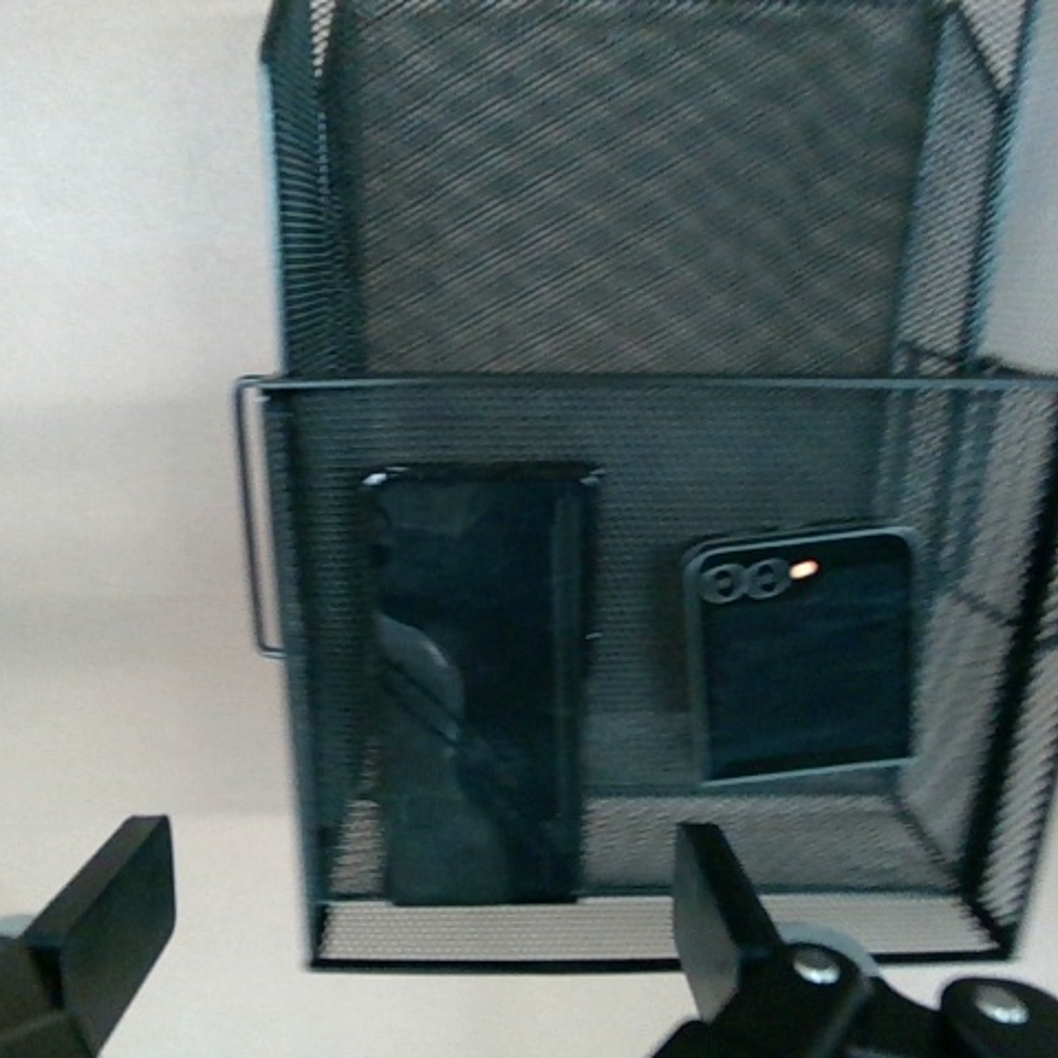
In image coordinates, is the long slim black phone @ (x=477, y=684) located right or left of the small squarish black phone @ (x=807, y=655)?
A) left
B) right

A

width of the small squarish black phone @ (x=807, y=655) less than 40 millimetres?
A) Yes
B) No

B

